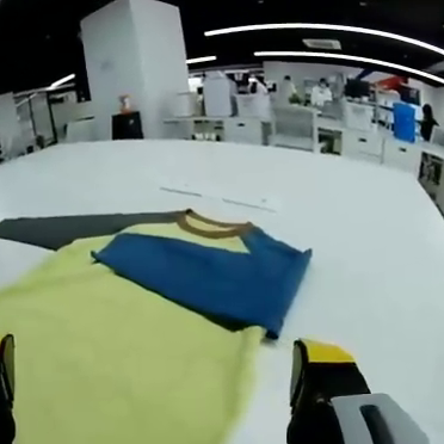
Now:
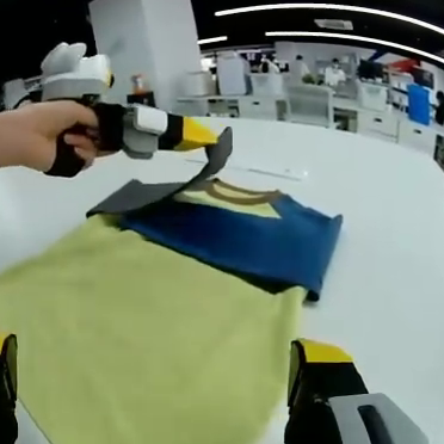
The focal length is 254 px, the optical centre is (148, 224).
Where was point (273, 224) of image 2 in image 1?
[241, 259]
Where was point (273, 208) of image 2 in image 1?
[243, 242]
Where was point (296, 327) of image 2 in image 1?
[253, 366]
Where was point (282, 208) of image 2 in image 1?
[251, 242]
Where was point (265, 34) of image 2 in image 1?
[254, 53]
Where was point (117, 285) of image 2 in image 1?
[84, 319]
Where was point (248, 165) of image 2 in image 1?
[224, 195]
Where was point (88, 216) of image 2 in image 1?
[60, 247]
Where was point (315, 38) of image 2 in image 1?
[303, 58]
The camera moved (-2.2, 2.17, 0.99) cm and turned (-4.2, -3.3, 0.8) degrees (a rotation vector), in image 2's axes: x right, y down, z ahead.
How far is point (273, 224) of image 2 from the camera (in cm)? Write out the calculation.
Same point in image 1: (241, 259)
Lens distortion: too large to triangulate
Depth by eye ≈ 30.6 cm
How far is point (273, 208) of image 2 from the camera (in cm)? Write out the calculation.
Same point in image 1: (243, 242)
Lens distortion: too large to triangulate
Depth by eye ≈ 34.4 cm
